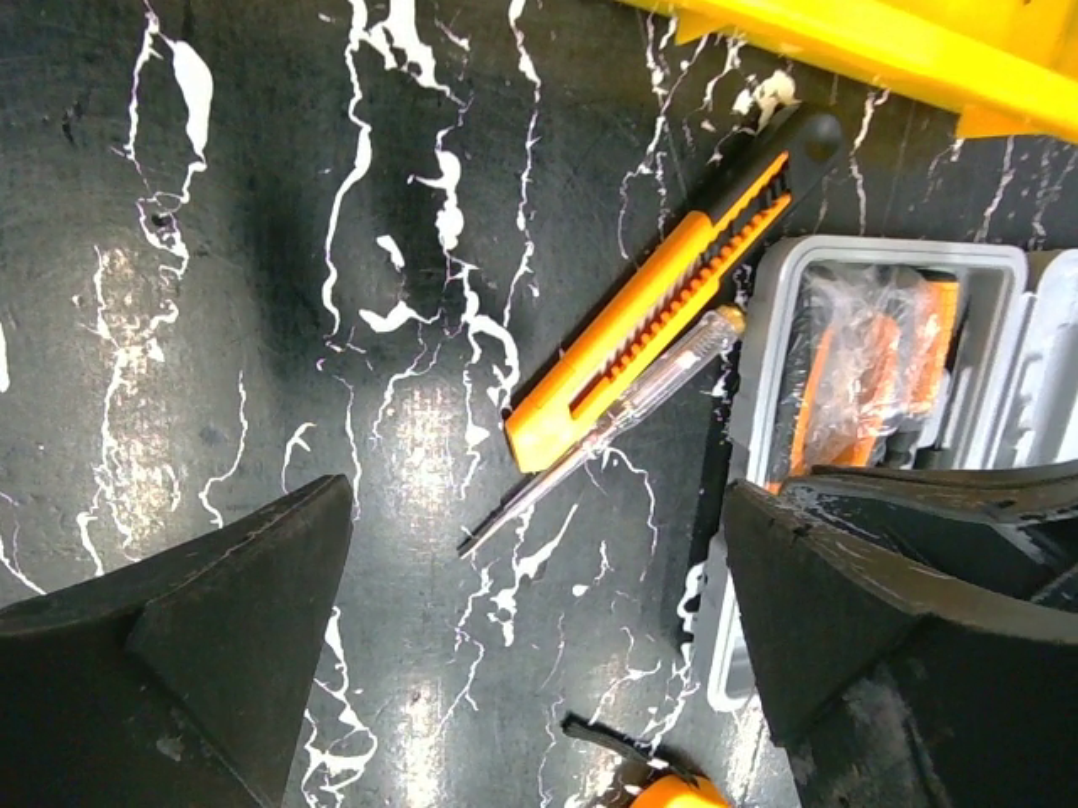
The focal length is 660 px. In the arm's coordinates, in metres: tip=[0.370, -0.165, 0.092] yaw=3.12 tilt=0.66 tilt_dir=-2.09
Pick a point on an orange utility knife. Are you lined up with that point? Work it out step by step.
Orange utility knife: pixel (762, 184)
Going straight down, the gripper lands at: (451, 401)
Offset right in the picture ≈ 0.101 m
Offset up in the picture ≈ 0.071 m
Picture right, in the arm's axes = (cos(yaw), sin(yaw)) = (cos(3.12), sin(3.12)) = (-1.000, 0.022)
Picture up, in the arm's axes = (-sin(yaw), cos(yaw)) = (-0.022, -1.000)
Move = offset right * picture right + offset up * picture up = 0.101 * (-1.000, 0.022) + 0.071 * (-0.022, -1.000) = (-0.103, -0.069) m
Goal = tip + move = (0.370, -0.165) + (-0.103, -0.069) = (0.267, -0.234) m
Distance to move = sqrt((-0.103)^2 + (-0.069)^2) = 0.124 m
Lined up (within 0.02 m)? 0.124 >= 0.02, so no
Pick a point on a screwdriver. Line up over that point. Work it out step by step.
Screwdriver: pixel (720, 327)
Going straight down, the gripper lands at: (451, 401)
Offset right in the picture ≈ 0.093 m
Offset up in the picture ≈ 0.023 m
Picture right, in the arm's axes = (cos(yaw), sin(yaw)) = (cos(3.12), sin(3.12)) = (-1.000, 0.022)
Picture up, in the arm's axes = (-sin(yaw), cos(yaw)) = (-0.022, -1.000)
Move = offset right * picture right + offset up * picture up = 0.093 * (-1.000, 0.022) + 0.023 * (-0.022, -1.000) = (-0.094, -0.021) m
Goal = tip + move = (0.370, -0.165) + (-0.094, -0.021) = (0.276, -0.186) m
Distance to move = sqrt((-0.094)^2 + (-0.021)^2) = 0.096 m
Already lined up (within 0.02 m)? 0.096 >= 0.02, so no
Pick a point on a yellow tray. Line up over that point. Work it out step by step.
Yellow tray: pixel (994, 63)
Going straight down, the gripper lands at: (451, 401)
Offset right in the picture ≈ 0.146 m
Offset up in the picture ≈ 0.104 m
Picture right, in the arm's axes = (cos(yaw), sin(yaw)) = (cos(3.12), sin(3.12)) = (-1.000, 0.022)
Picture up, in the arm's axes = (-sin(yaw), cos(yaw)) = (-0.022, -1.000)
Move = offset right * picture right + offset up * picture up = 0.146 * (-1.000, 0.022) + 0.104 * (-0.022, -1.000) = (-0.148, -0.101) m
Goal = tip + move = (0.370, -0.165) + (-0.148, -0.101) = (0.222, -0.266) m
Distance to move = sqrt((-0.148)^2 + (-0.101)^2) = 0.179 m
Already lined up (within 0.02 m)? 0.179 >= 0.02, so no
